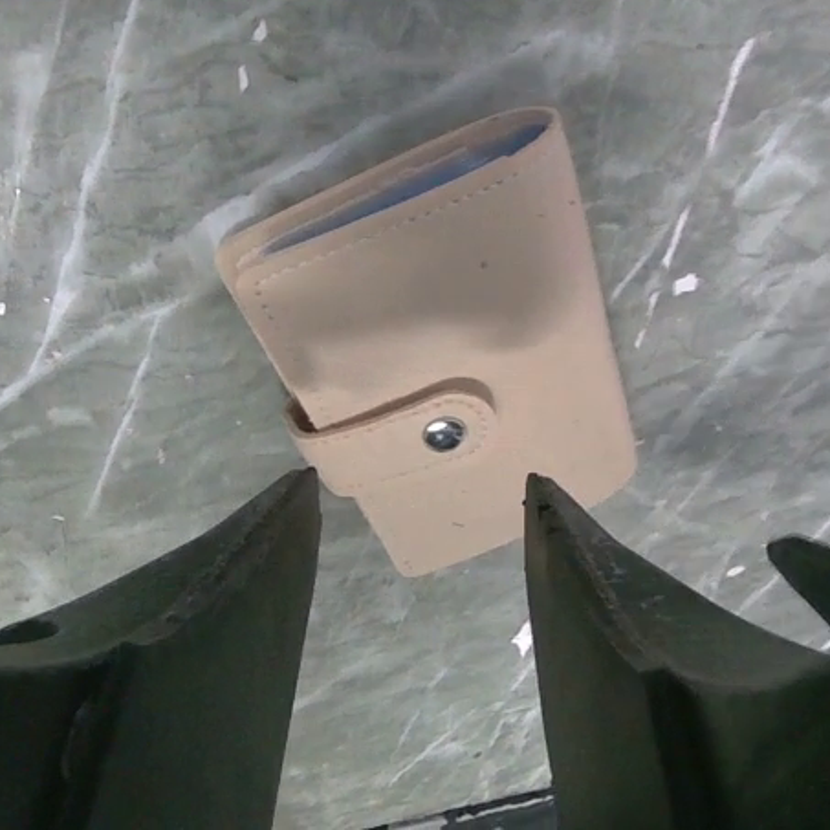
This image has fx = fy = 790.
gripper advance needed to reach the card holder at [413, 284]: 3.8 centimeters
